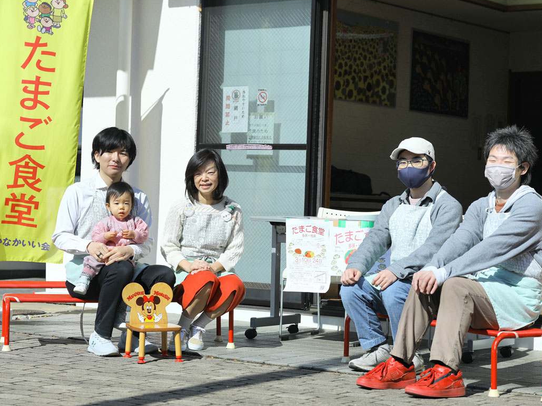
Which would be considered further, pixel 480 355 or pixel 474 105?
pixel 474 105

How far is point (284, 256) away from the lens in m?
10.7

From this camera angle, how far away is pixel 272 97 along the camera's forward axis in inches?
423

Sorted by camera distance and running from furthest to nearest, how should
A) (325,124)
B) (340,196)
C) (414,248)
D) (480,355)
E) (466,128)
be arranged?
(466,128) → (340,196) → (325,124) → (480,355) → (414,248)

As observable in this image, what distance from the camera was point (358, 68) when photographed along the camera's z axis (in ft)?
51.2

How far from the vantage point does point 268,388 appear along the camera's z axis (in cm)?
653

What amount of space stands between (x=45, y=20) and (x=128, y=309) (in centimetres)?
246

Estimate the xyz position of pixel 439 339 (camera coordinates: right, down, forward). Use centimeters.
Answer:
(80, 65, 628)

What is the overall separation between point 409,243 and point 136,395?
1.87 m

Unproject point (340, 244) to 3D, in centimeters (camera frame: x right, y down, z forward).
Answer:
(45, 27, 874)

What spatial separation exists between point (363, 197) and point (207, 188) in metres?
7.04

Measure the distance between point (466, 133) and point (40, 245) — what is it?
9246mm

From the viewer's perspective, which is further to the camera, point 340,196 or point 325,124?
point 340,196

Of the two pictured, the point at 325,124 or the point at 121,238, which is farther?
the point at 325,124

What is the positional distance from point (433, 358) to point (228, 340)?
9.25 feet

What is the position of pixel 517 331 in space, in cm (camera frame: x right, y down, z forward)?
(119, 62, 641)

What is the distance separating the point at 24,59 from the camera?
9.54 m

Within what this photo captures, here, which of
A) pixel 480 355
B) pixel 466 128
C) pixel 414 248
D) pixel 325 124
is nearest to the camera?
pixel 414 248

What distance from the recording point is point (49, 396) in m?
6.04

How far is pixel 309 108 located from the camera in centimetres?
1042

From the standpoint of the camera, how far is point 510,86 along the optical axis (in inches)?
725

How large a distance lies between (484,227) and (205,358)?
1.99m

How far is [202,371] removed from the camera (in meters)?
7.18
